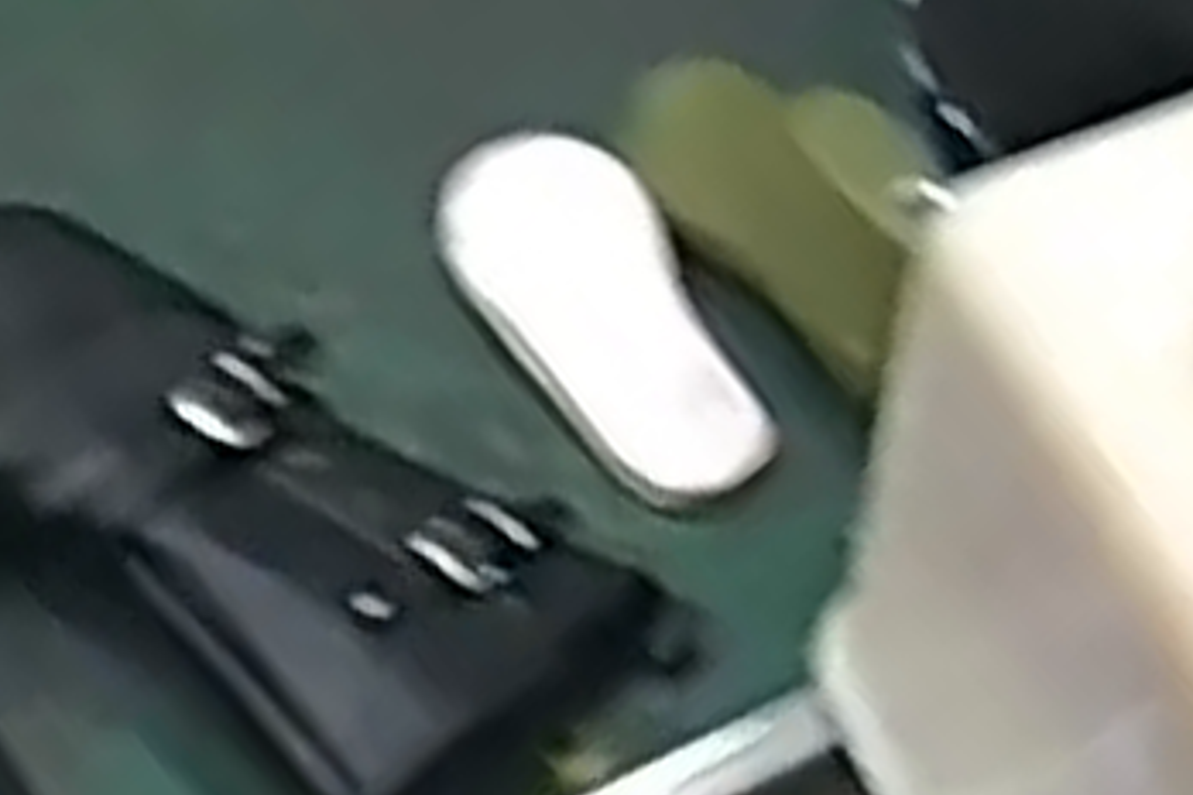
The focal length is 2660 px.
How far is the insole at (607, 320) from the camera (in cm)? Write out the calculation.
Opposite edges: (473, 147), (747, 484)
Real size ≈ 11.3 cm
Apparent size = sqrt((747 - 473)^2 + (484 - 147)^2) = 434 px
Depth = focal length * real size / apparent size = 2660 * 11.3 / 434 = 69.3 cm
